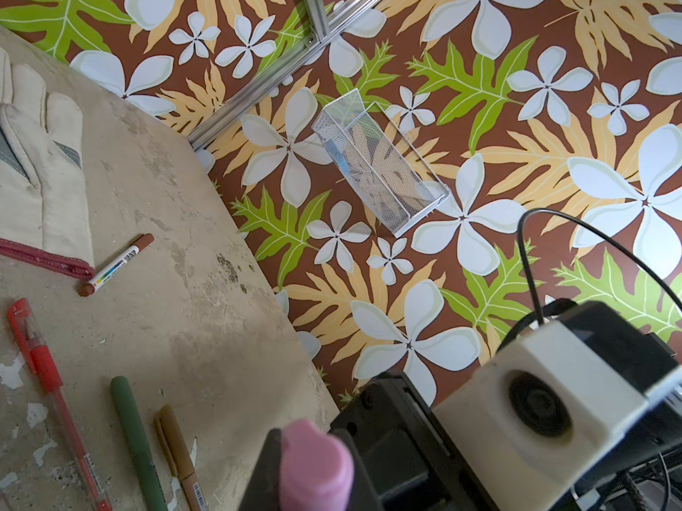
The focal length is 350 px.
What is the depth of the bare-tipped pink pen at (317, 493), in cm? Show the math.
Actual span ≈ 1.2 cm
Edge pixels: (279, 492), (349, 495)
Span in pixels = √((349 - 279)² + (495 - 492)²) = 70 px
Depth = focal length · actual span / span in pixels = 350 · 1.2 / 70 = 6.0 cm
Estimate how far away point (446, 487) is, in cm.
13.2
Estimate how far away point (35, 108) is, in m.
0.361
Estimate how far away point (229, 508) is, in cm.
31.8
